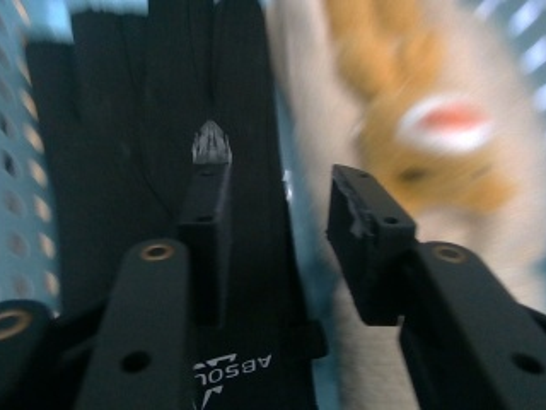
(1) Taking depth into account, what's the distance between pixel (389,228) and pixel (236,222)? No need to be exact.
Solution: 66 millimetres
(2) What is the distance between the camera and the black glove at (152,110)? No need to be exact.
Solution: 132 millimetres
(3) Estimate depth: pixel (108,163). No need to be exact.
Solution: 127 millimetres
(4) Range to pixel (389,228)? No need to be exact.
Solution: 79 millimetres
(5) How far back from the lens is pixel (58,86)? No need to be exact.
Solution: 138 millimetres
(6) Estimate the real-world distance between the black glove at (152,110) and pixel (58,86). No need to be exact.
Solution: 41 millimetres
(7) Compare the depth of pixel (413,253) and pixel (236,222); which is closer to the camera?
Solution: pixel (413,253)
(8) Does pixel (31,181) fall at a range of less than 59 millimetres from the camera? Return a boolean.
Solution: false
